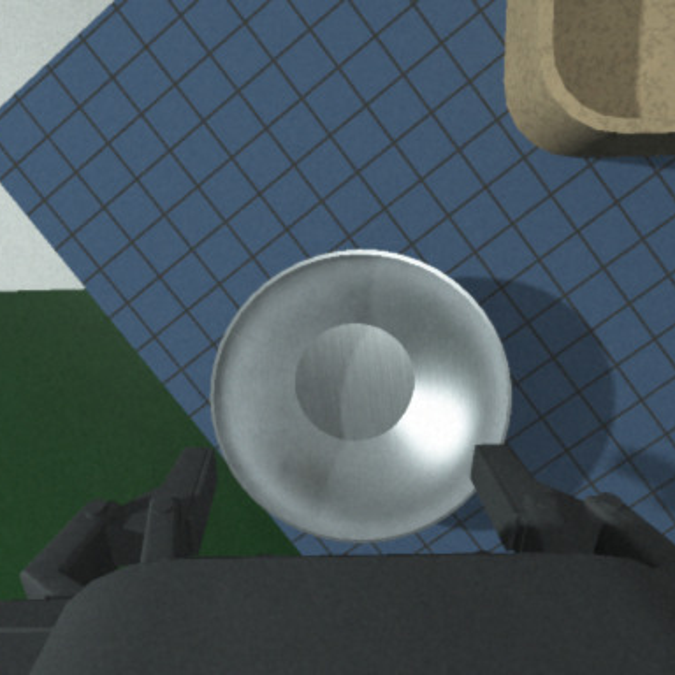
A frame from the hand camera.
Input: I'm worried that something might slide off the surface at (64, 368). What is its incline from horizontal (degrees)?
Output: 90°
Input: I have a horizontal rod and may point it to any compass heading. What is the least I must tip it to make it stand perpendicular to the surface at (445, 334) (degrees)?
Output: 47°
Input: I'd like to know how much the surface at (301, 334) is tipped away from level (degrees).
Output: 34°
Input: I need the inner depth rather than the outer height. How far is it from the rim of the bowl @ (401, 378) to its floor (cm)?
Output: 3.8 centimeters
